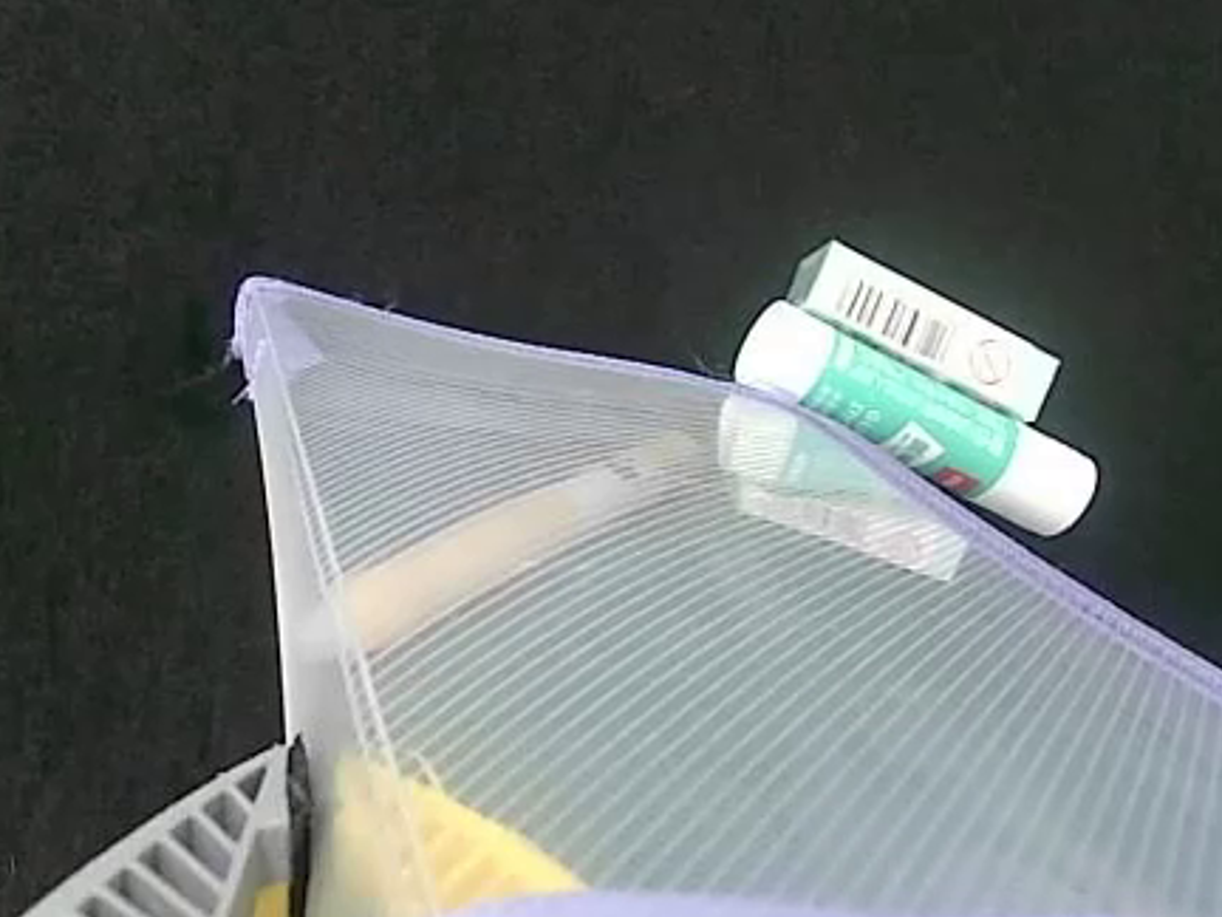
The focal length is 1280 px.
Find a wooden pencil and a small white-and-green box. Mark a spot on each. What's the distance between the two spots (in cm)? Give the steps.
Wooden pencil: pixel (482, 561), depth ≈ 21.5 cm
Small white-and-green box: pixel (932, 332), depth ≈ 29.1 cm
Difference in the image plane ≈ 11.5 cm
Depth difference = 29.1 - 21.5 = 7.6 cm
Total distance = sqrt(difference in the image plane^2 + depth difference^2) = sqrt(11.5^2 + 7.6^2) = 13.8 cm
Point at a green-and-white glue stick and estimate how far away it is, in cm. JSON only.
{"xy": [906, 417], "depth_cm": 29.1}
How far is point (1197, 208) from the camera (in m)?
0.297
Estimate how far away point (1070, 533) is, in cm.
29.5
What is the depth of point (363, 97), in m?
0.268
